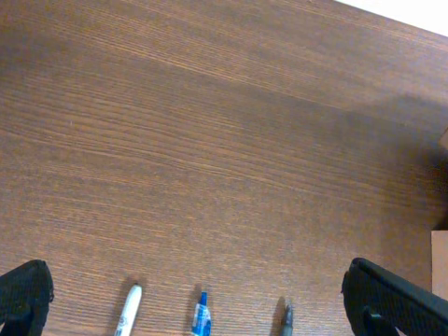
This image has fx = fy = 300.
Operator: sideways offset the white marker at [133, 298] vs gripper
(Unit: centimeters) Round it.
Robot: Left: 6 cm.
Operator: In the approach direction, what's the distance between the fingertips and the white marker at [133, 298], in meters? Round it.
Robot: 0.10 m.
